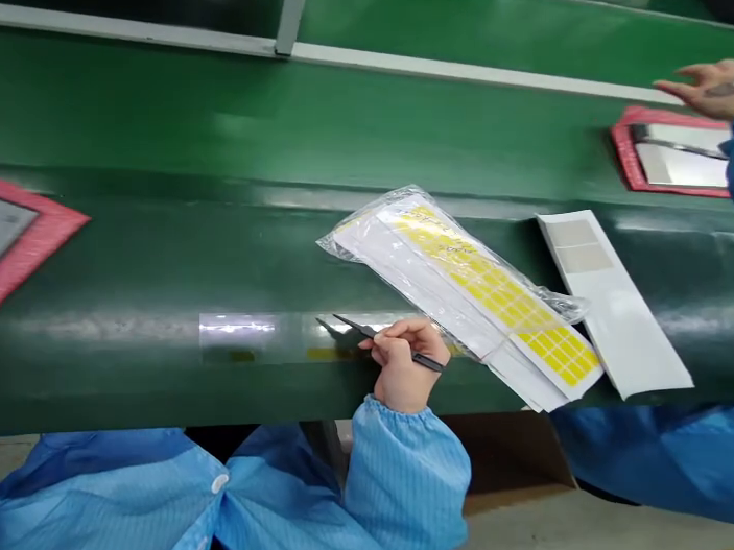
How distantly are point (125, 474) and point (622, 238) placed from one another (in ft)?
2.485

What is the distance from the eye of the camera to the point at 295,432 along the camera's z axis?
0.454 metres

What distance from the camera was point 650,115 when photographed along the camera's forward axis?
680 mm

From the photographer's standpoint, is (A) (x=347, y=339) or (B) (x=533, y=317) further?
(B) (x=533, y=317)

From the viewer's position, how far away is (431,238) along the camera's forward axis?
1.405 ft

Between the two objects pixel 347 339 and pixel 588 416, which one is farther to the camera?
pixel 588 416

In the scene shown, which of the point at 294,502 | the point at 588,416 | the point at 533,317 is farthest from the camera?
the point at 588,416

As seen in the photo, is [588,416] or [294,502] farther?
[588,416]

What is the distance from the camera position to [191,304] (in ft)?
0.965

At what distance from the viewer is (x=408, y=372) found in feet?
0.982

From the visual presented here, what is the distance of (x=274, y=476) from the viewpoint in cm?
34.3

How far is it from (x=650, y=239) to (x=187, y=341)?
0.649 meters

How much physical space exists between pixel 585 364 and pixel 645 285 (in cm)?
20.3

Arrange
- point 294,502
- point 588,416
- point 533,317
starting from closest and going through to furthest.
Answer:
1. point 294,502
2. point 533,317
3. point 588,416

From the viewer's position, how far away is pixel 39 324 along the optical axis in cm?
22.7

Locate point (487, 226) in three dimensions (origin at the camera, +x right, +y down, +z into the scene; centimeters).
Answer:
(14.6, -8.3, 50.0)

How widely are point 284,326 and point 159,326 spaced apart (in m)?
0.128

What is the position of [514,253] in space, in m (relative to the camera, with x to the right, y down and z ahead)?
(0.181, -0.036, 0.508)

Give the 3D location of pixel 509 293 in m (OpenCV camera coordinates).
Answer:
(0.158, 0.030, 0.451)

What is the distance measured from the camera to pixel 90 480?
0.258m

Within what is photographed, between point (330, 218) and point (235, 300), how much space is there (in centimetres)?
17.3

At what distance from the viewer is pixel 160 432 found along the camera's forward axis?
29.8 cm

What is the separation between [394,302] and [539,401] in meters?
0.214
